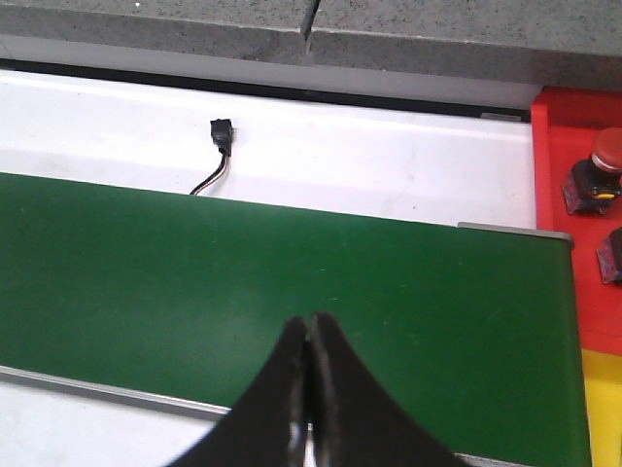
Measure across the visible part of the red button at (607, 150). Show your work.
Physical size: about 2.8 cm
Endpoints: (607, 128), (607, 163)
Size in pixels = 163 - 128 = 35 px
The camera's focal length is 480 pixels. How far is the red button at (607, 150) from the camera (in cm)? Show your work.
Depth = focal length * physical size / size in pixels = 480 * 2.8 / 35 = 38.4 cm
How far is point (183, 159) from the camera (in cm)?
48.2
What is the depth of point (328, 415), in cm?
7.3
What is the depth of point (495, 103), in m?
0.475
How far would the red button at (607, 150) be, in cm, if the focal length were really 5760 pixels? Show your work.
Depth = focal length * physical size / size in pixels = 5760 * 2.8 / 35 = 460.8 cm
